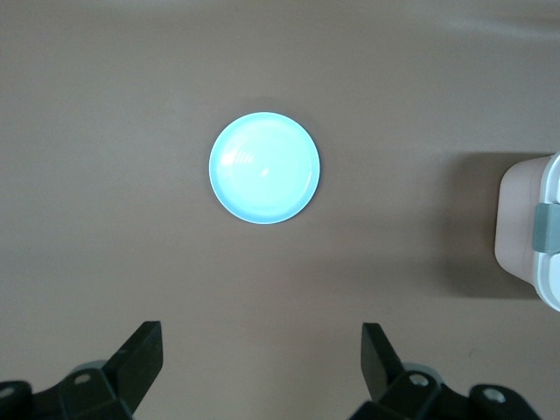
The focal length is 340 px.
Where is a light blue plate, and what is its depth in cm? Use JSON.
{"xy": [265, 168], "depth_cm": 58.0}
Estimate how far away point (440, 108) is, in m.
0.574
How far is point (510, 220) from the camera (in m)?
0.537
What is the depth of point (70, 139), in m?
0.581
